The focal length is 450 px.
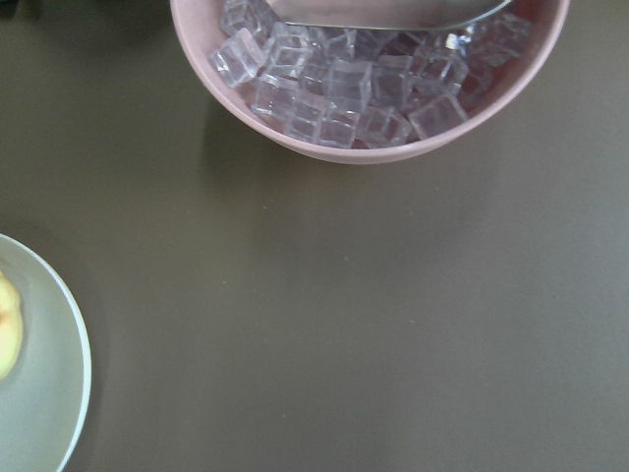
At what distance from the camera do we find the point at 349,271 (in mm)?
306

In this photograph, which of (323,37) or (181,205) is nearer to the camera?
(323,37)

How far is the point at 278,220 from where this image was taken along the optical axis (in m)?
0.317

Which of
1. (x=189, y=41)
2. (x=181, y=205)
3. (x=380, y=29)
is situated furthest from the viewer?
(x=181, y=205)

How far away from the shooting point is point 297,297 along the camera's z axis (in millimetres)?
308

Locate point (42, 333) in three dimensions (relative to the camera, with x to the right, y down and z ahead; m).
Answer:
(-0.194, 0.071, 0.322)

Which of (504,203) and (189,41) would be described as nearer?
(189,41)

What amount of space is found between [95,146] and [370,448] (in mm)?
288

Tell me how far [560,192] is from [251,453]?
266 millimetres

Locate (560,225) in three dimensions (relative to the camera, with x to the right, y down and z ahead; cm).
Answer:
(16.0, -0.6, 29.6)

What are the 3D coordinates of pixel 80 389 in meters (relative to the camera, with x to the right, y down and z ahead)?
(-0.162, 0.107, 0.312)

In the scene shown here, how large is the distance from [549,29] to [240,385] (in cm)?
27.3

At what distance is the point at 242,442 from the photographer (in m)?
0.298

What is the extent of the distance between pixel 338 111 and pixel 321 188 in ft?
0.203

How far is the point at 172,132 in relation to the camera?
1.098ft

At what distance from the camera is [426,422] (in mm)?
288

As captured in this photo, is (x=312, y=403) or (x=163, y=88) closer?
(x=312, y=403)

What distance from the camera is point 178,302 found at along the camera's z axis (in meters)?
0.316

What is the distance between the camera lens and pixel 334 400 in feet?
0.969

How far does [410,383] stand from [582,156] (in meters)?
0.188

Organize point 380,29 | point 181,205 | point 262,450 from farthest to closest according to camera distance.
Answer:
point 181,205
point 262,450
point 380,29

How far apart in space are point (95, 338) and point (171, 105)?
0.579 ft

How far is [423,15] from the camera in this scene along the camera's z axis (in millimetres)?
265
